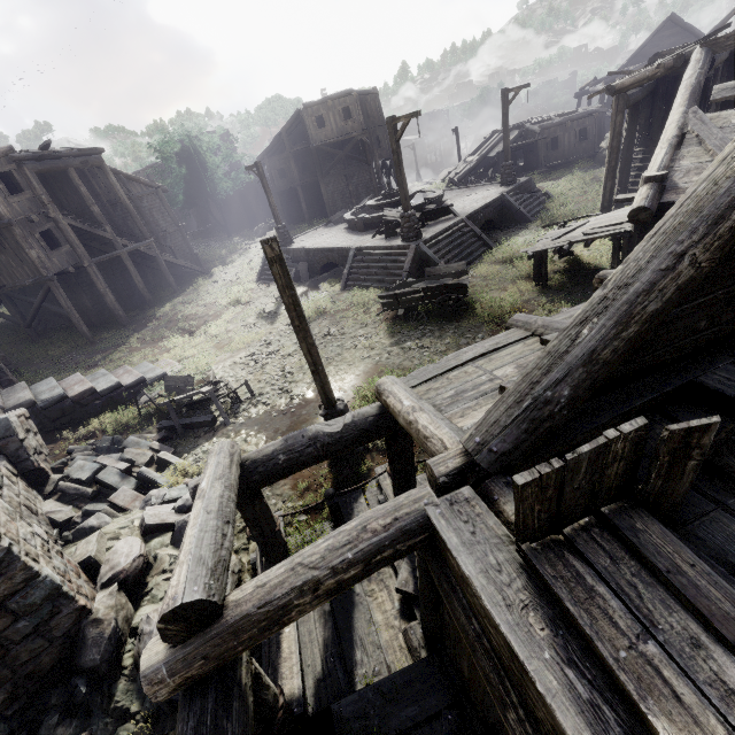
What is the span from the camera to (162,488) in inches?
326

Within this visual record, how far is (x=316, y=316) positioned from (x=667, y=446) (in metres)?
14.8

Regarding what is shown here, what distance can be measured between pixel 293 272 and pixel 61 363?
12.9 meters

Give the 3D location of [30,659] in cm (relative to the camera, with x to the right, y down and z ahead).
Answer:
(-435, 377, 475)

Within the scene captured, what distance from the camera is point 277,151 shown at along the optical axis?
3972 centimetres

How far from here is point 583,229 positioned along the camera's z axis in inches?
485

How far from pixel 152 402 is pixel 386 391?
10169 millimetres

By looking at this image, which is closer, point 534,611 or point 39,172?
point 534,611

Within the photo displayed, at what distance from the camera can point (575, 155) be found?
30531 millimetres

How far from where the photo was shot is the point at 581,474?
1.95 meters

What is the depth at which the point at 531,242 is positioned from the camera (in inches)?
673

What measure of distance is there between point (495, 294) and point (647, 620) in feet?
41.7

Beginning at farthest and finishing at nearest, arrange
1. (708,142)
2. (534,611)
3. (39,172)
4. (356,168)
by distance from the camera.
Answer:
1. (356,168)
2. (39,172)
3. (708,142)
4. (534,611)

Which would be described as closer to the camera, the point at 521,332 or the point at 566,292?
the point at 521,332

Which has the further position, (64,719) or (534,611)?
(64,719)

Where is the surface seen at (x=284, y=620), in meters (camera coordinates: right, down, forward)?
(-0.60, 1.81, 2.63)

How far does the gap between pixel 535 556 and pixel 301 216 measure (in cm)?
4355

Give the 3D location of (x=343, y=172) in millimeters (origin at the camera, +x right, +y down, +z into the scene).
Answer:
(-2246, -18572, 35062)

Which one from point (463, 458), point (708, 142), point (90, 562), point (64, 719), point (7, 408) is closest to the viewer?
point (463, 458)

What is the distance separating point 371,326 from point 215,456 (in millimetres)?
9874

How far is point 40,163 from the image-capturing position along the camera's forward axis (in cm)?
1925

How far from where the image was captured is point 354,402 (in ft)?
32.5

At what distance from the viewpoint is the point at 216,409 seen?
11.3 metres
